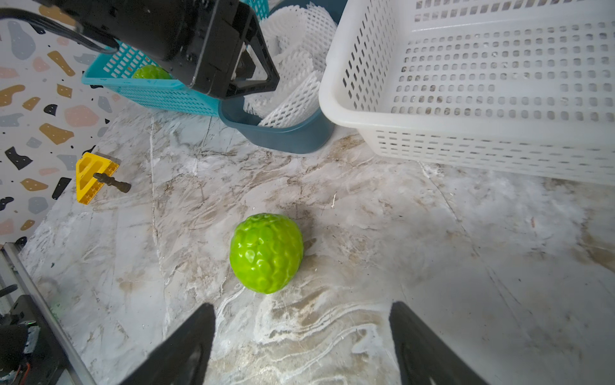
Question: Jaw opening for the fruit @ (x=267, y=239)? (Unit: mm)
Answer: 69 mm

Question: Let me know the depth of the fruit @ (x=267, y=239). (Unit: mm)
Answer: 194 mm

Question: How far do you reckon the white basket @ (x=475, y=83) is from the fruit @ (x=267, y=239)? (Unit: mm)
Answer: 279 mm

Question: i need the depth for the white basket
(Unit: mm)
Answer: 244 mm

